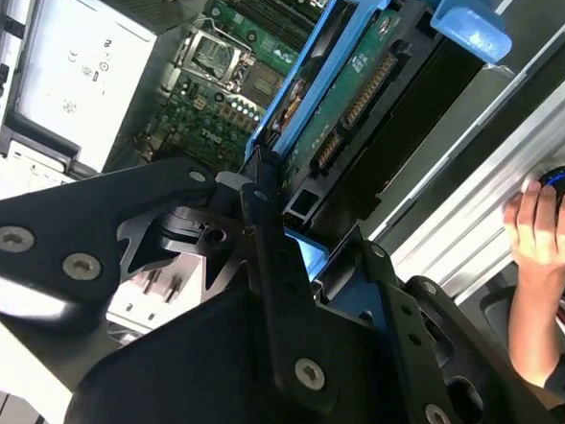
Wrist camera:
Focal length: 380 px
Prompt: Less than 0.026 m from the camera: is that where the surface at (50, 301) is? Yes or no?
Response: No.

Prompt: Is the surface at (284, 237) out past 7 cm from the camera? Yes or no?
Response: Yes.

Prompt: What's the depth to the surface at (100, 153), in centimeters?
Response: Close to 31.5 cm.

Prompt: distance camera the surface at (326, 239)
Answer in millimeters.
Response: Somewhere near 133 mm.

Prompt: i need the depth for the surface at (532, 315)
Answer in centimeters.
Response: I'd say 61.3 cm.

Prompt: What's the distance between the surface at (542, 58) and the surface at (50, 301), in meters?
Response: Estimated: 0.321 m.

